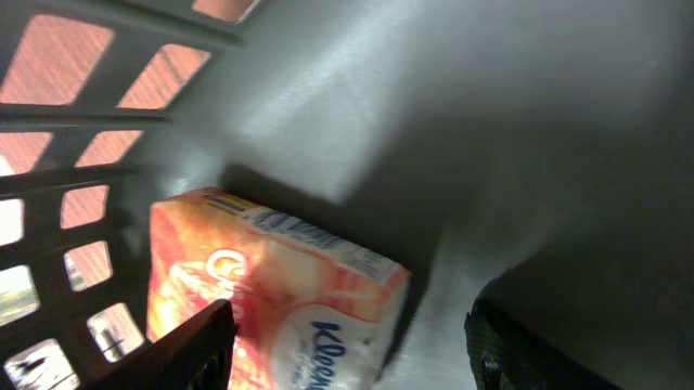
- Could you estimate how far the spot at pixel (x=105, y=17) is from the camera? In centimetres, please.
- 6.1 cm
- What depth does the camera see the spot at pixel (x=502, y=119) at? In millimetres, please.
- 79 mm
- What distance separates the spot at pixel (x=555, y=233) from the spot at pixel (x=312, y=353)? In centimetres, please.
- 6.4 cm
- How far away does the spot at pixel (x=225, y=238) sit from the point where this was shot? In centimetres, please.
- 9.3 cm
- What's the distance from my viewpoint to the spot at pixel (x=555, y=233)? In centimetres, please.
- 8.1 cm
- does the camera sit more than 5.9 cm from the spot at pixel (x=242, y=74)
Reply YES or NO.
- YES
